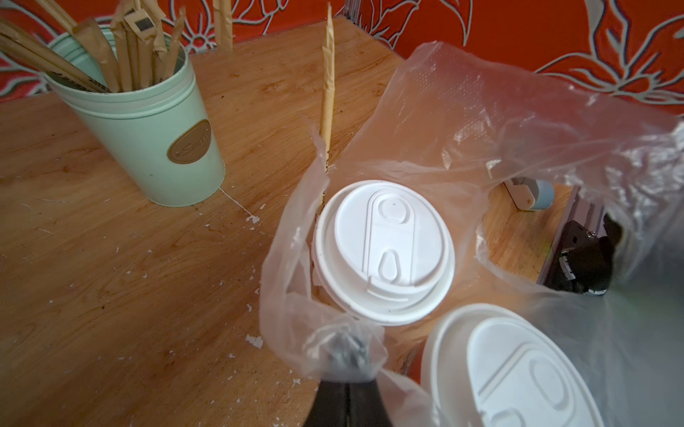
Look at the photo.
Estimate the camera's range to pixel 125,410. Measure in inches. Pixel 125,410 sits about 8.3 in away.
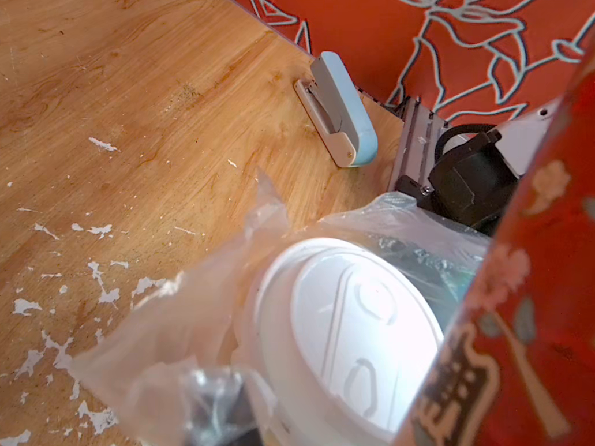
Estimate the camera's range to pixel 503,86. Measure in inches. Pixel 503,86 sits about 26.7 in away.
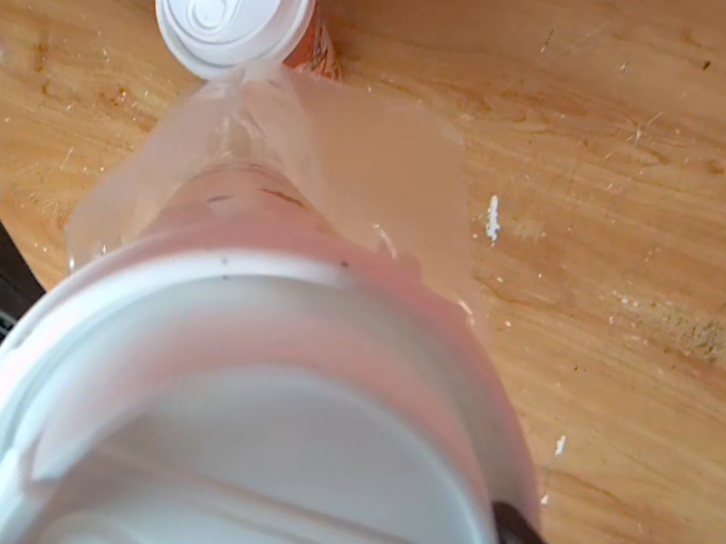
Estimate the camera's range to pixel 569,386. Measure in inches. Pixel 569,386 sits about 18.5 in away.
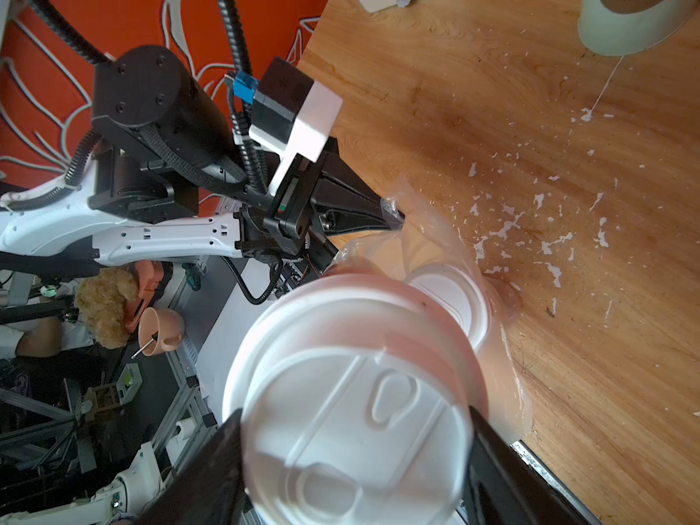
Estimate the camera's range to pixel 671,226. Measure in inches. Pixel 671,226 sits about 12.1 in away.
